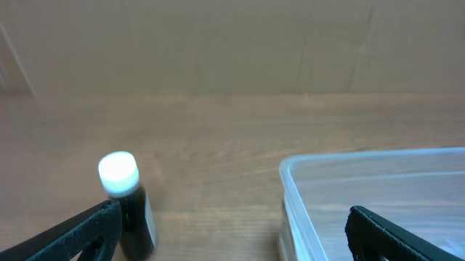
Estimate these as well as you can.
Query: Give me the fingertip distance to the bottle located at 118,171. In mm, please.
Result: 137 mm.
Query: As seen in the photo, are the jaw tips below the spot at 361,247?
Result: No.
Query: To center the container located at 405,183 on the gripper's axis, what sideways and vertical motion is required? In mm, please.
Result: Right by 205 mm, down by 106 mm.
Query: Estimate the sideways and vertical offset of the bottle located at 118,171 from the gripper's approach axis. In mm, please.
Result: Left by 95 mm, down by 44 mm.
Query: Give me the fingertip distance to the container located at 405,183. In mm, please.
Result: 276 mm.
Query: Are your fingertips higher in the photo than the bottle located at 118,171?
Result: No.
